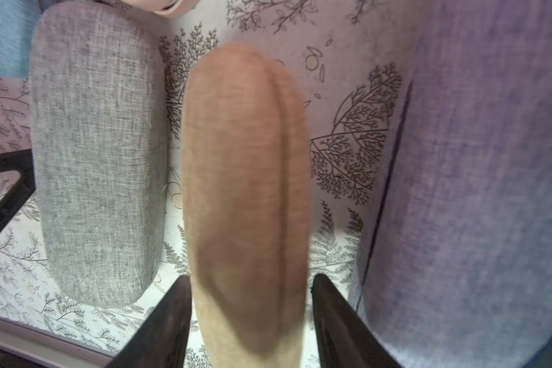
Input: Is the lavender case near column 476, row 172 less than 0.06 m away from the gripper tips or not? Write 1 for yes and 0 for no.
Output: 0
